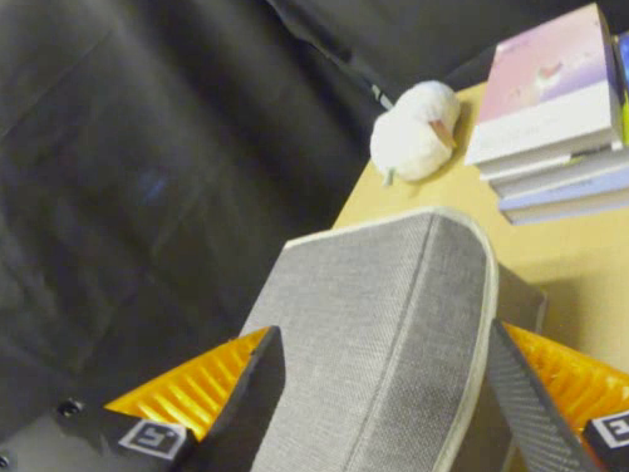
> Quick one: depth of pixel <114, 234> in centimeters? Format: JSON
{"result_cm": 69.6}
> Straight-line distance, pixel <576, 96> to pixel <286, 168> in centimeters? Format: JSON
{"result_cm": 62.8}
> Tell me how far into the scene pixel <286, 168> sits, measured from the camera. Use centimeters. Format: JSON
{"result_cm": 84.7}
